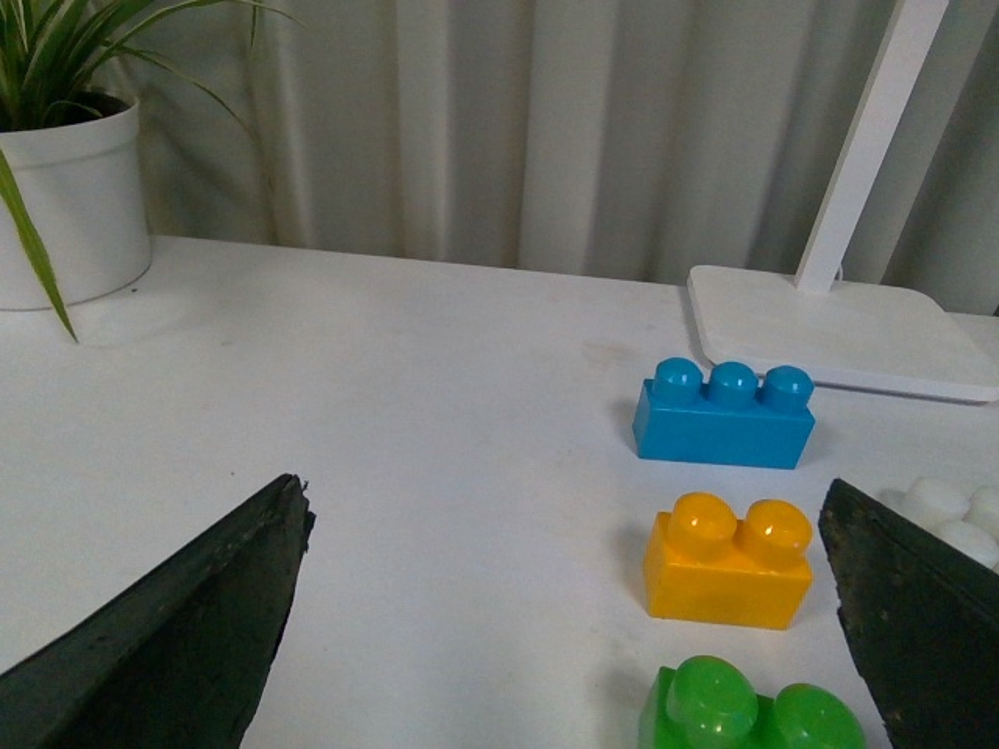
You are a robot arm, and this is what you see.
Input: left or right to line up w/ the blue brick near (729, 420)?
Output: For the blue brick near (729, 420), it's right.
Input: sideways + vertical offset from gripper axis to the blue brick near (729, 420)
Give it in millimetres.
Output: It's 124 millimetres to the right and 132 millimetres down.
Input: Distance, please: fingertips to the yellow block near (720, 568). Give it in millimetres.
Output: Close to 194 millimetres.
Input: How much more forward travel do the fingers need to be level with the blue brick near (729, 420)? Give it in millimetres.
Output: About 223 millimetres, forward only.
